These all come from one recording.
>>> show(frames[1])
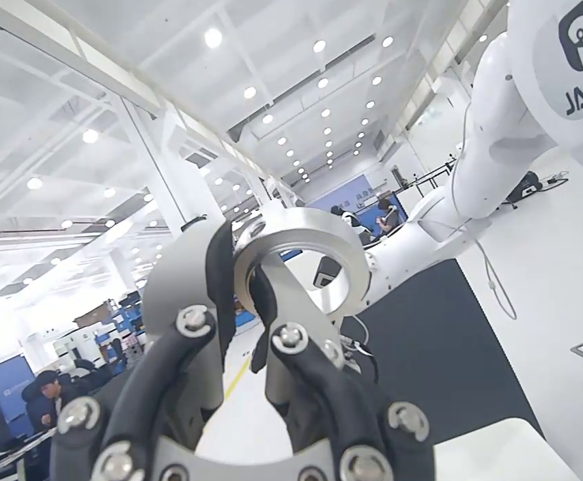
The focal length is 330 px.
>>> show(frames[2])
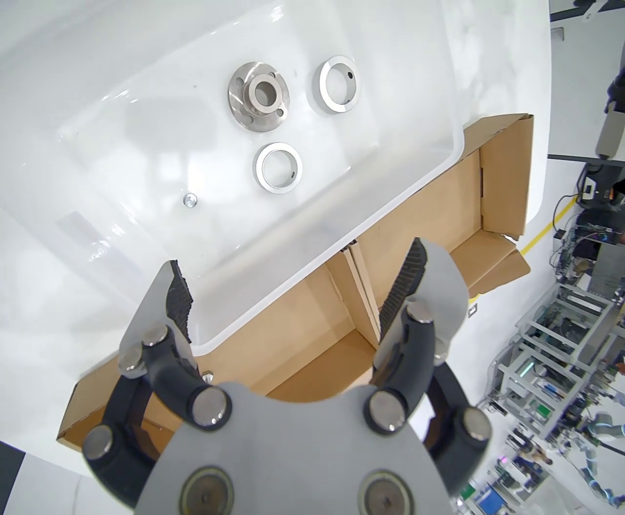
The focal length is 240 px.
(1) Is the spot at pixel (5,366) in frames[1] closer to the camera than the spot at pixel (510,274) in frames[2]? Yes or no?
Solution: No.
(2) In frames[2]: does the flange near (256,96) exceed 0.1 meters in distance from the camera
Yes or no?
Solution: Yes.
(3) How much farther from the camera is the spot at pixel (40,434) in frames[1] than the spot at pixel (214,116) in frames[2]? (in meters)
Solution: 2.12 meters.
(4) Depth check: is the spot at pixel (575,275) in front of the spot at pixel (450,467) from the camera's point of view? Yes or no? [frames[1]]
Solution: No.
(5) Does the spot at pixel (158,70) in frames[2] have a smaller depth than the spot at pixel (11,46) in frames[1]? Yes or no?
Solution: Yes.
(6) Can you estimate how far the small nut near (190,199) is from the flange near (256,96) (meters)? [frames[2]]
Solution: 0.11 meters.
